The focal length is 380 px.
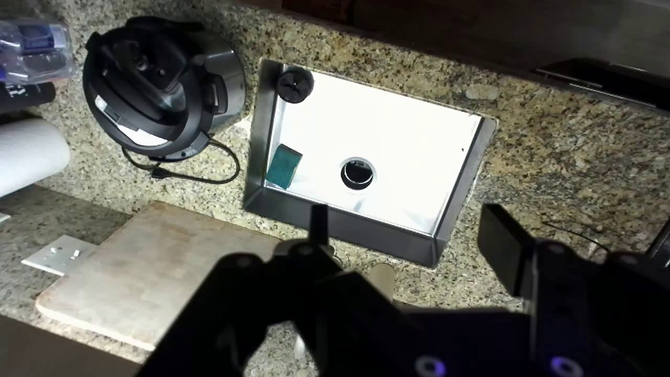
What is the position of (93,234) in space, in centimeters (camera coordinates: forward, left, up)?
(97.7, 62.0, -11.5)

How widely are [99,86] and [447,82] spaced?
61.9cm

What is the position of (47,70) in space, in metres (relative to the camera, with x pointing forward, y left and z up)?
(0.856, 0.645, 0.263)

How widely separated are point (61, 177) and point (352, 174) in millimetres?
806

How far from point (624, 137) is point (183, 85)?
2.671 ft

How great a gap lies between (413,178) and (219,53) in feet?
1.875

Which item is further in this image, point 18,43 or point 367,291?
point 18,43

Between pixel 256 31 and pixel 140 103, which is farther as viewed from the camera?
pixel 256 31

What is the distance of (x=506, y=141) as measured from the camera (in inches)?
31.10

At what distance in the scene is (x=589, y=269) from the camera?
12.0cm

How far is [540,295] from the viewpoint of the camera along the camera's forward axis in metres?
0.093

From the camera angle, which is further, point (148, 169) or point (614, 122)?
point (148, 169)

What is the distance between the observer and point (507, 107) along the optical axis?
29.96 inches

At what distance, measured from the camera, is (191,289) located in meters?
0.820

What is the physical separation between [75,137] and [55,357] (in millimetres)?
807

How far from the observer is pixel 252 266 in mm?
113

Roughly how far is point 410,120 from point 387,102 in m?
0.071

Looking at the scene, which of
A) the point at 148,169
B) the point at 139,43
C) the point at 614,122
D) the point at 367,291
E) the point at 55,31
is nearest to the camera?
the point at 367,291

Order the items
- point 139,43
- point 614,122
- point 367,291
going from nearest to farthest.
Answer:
point 367,291 → point 139,43 → point 614,122

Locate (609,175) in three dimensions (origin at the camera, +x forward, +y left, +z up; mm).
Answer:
(777, -549, 28)

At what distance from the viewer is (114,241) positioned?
0.890m

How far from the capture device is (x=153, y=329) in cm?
72.0

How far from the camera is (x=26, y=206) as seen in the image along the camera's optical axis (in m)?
1.015
